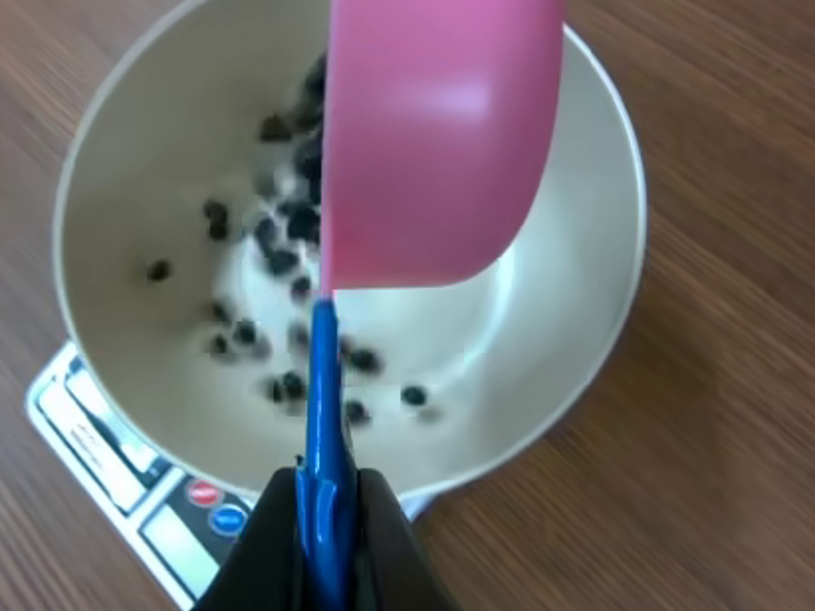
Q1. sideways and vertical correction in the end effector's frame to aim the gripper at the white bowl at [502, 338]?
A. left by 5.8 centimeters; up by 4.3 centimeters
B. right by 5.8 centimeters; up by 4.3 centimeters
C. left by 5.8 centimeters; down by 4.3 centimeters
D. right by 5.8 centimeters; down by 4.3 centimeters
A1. D. right by 5.8 centimeters; down by 4.3 centimeters

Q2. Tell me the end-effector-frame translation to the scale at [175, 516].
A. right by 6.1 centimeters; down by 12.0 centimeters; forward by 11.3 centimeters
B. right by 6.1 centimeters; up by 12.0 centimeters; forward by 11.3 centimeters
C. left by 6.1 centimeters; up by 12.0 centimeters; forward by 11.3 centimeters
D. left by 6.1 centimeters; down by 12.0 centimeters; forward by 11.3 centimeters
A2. D. left by 6.1 centimeters; down by 12.0 centimeters; forward by 11.3 centimeters

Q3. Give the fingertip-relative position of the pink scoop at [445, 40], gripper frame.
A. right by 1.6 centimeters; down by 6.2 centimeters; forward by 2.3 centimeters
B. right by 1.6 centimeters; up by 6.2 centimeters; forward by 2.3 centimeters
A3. B. right by 1.6 centimeters; up by 6.2 centimeters; forward by 2.3 centimeters

